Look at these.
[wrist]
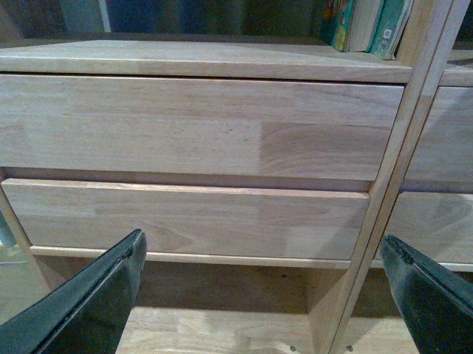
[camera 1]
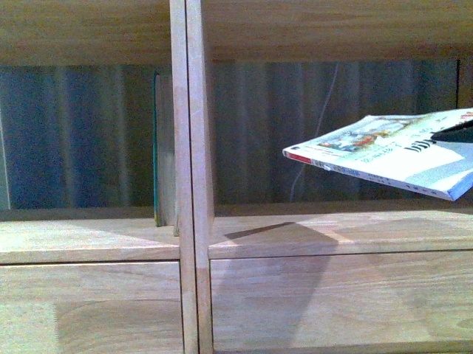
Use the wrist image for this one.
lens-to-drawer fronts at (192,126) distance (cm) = 37.8
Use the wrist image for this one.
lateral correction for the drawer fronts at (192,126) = left
